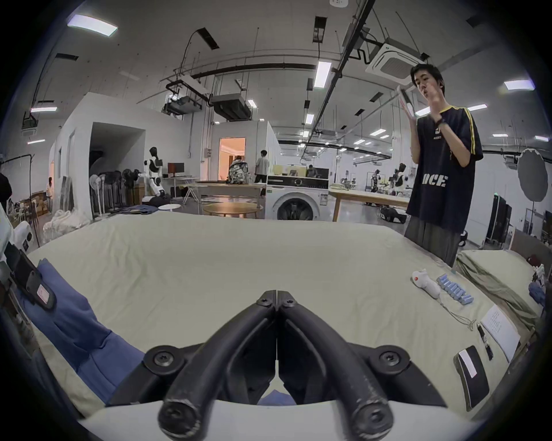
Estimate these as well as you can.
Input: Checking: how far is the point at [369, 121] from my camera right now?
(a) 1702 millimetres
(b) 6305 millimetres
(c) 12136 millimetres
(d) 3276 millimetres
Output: b
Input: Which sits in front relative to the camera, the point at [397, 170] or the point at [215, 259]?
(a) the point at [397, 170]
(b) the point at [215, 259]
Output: b
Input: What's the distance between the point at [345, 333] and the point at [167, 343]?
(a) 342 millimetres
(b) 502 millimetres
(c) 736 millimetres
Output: a
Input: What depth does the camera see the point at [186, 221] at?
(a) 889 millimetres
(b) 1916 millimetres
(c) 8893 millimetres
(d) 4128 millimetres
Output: a
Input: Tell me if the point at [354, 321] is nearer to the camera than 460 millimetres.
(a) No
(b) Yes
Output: b
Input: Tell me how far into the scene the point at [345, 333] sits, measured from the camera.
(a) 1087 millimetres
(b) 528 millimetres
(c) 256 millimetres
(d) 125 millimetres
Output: c
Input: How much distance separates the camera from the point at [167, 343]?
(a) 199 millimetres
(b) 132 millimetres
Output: a
